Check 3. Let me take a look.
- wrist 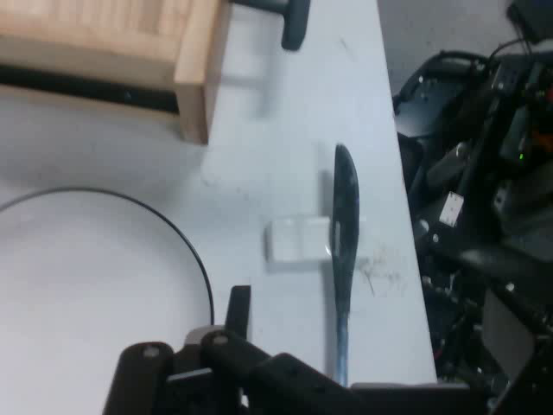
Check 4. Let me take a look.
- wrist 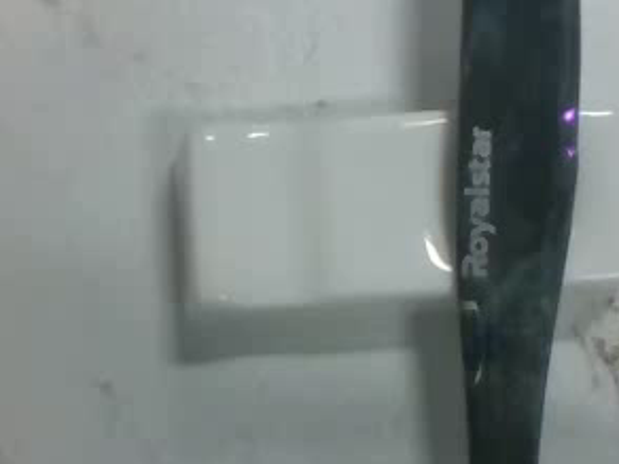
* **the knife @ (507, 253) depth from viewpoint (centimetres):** 20
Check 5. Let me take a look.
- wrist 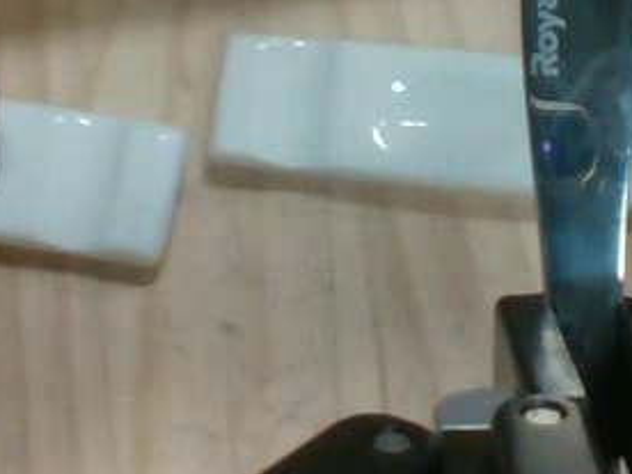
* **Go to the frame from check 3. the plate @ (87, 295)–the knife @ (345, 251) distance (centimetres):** 18
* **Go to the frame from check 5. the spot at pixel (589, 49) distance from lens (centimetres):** 17
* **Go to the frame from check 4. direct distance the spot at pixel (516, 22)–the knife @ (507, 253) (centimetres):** 4
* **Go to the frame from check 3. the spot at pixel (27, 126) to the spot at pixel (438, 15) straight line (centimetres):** 98
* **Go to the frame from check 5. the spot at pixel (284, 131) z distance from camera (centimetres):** 31
